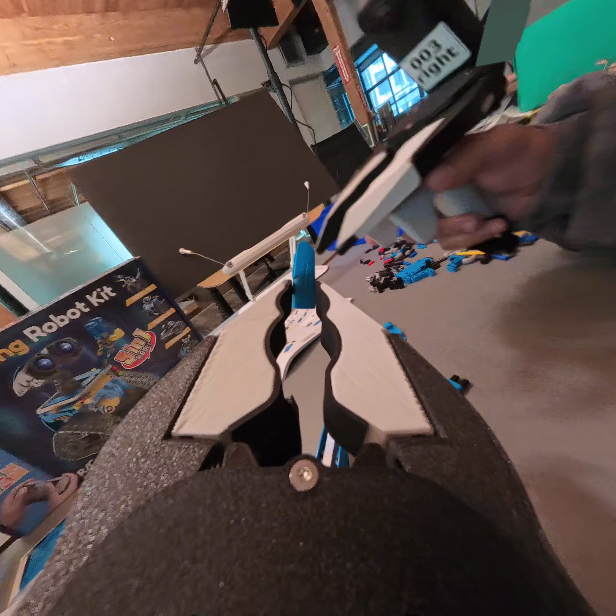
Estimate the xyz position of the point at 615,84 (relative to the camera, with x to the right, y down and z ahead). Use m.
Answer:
(0.206, -0.150, 0.173)

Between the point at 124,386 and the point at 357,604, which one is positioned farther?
the point at 124,386

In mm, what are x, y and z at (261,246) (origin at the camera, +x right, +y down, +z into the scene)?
(-91, -119, 502)

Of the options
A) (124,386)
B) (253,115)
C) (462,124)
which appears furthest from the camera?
(253,115)

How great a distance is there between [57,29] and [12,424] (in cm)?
456.6

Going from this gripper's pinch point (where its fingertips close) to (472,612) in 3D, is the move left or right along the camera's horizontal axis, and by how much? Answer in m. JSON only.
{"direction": "right", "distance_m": 0.023}

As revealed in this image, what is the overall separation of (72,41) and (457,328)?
475.6 centimetres

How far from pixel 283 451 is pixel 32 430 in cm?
33.5

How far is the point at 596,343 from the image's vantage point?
0.19 metres

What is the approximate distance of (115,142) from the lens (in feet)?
10.85

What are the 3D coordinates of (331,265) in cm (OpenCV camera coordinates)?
(5.8, -10.3, 63.4)

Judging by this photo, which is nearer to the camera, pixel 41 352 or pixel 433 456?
pixel 433 456

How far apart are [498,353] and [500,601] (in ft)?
0.76

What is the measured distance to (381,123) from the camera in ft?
12.07

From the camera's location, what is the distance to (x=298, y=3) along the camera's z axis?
70.8cm

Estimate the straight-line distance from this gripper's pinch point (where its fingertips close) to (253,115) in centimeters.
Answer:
59.2

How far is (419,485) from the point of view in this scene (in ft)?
0.16

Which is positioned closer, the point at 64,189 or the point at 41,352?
the point at 41,352

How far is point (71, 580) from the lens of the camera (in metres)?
0.04

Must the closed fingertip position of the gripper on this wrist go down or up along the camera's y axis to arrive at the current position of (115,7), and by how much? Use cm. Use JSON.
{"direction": "up", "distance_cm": 344.1}

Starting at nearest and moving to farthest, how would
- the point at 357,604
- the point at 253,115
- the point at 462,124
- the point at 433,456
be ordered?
the point at 357,604 → the point at 433,456 → the point at 462,124 → the point at 253,115

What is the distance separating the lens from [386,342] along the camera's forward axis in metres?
0.09

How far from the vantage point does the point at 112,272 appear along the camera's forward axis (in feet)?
1.20

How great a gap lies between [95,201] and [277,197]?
0.32m

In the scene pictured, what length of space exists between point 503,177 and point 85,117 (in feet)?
14.36

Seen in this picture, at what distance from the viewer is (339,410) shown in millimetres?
70

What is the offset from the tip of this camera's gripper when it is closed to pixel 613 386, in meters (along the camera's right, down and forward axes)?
(0.195, 0.065, 0.012)
